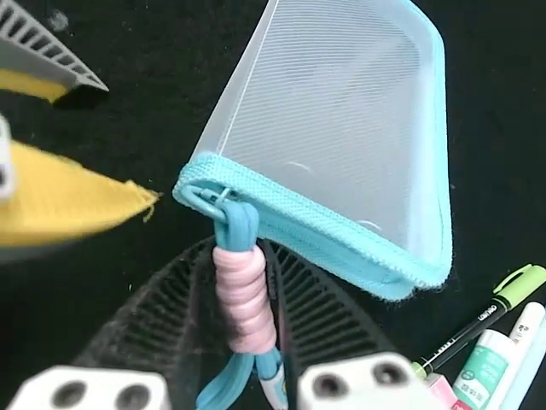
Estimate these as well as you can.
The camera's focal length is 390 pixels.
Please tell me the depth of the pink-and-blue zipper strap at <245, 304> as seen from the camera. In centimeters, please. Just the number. 11.3
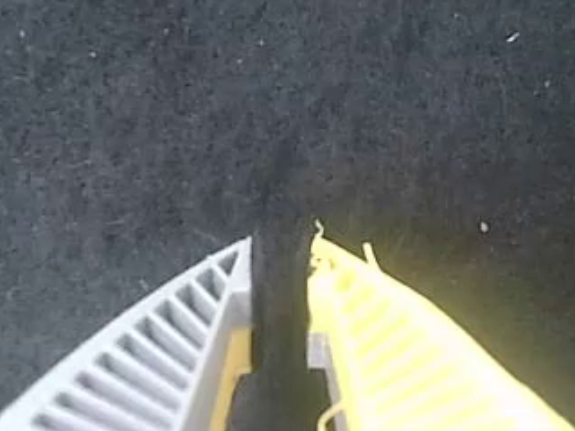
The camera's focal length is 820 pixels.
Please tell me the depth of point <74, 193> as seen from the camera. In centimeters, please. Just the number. 14.1
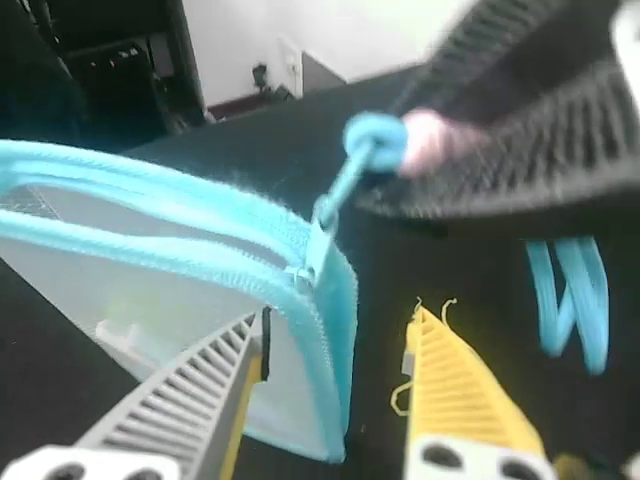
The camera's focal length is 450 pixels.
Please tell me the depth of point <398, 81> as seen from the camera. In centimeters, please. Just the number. 60.2
